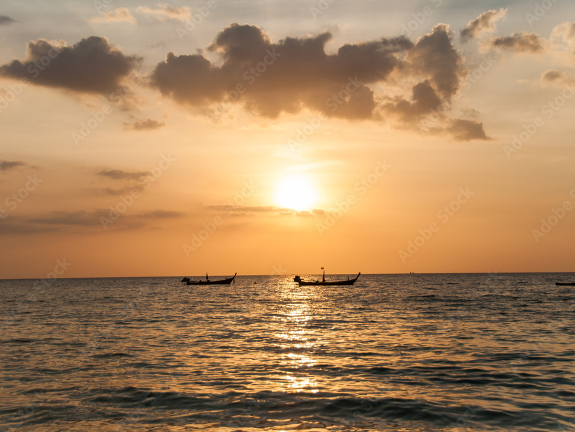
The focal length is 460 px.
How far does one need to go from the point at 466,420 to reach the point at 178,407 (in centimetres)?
1048

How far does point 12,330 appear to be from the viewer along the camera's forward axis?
133 feet

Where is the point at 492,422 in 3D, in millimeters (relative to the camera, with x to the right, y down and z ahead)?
(7023, 7101, 15891)

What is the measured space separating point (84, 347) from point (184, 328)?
11903 millimetres

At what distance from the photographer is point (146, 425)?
1564 cm

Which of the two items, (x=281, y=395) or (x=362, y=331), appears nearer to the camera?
(x=281, y=395)

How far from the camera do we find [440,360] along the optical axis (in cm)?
2574

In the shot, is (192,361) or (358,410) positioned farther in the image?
(192,361)

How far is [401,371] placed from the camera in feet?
75.9

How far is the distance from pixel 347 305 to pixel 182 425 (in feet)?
192

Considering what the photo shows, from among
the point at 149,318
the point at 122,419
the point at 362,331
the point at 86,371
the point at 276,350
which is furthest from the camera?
the point at 149,318

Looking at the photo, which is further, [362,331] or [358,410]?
[362,331]

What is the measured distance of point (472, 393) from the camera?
63.1 feet

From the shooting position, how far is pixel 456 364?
81.5ft

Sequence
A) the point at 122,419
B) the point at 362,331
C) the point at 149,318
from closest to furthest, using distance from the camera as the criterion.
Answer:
1. the point at 122,419
2. the point at 362,331
3. the point at 149,318

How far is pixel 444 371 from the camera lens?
23093 mm

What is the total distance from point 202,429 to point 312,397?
16.9 feet

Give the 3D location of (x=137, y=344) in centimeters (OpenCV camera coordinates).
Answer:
(-1073, 921, 3266)

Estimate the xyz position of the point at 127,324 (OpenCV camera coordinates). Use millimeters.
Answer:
(-16050, 10908, 45854)

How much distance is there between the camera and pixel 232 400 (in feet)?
59.7

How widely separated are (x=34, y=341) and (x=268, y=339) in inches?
690

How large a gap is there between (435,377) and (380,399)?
4993 mm

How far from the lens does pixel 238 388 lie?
65.6 feet
